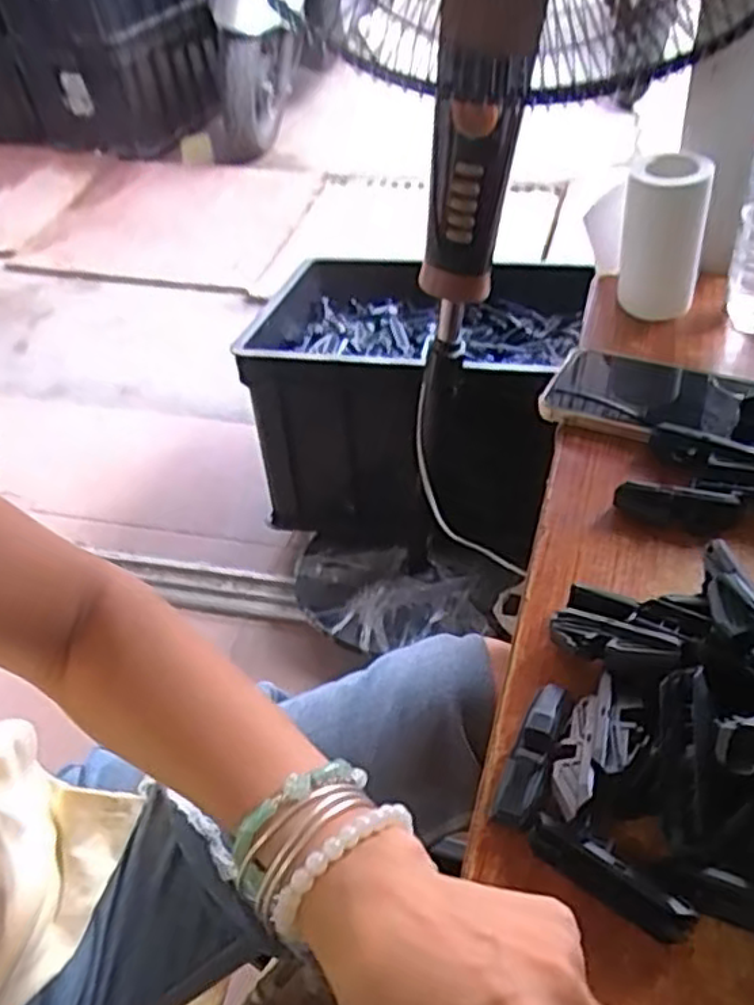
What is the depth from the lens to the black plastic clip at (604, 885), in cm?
32.7
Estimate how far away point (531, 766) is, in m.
0.36
